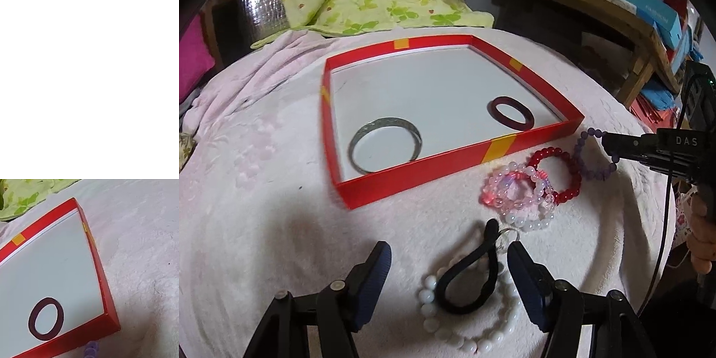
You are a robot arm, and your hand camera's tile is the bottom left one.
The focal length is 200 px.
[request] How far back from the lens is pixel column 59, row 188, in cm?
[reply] 57.1
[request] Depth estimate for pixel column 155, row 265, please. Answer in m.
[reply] 0.199
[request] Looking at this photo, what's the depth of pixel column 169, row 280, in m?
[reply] 0.178
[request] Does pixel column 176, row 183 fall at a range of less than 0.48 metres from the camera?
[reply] yes
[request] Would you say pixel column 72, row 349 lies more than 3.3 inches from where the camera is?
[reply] yes
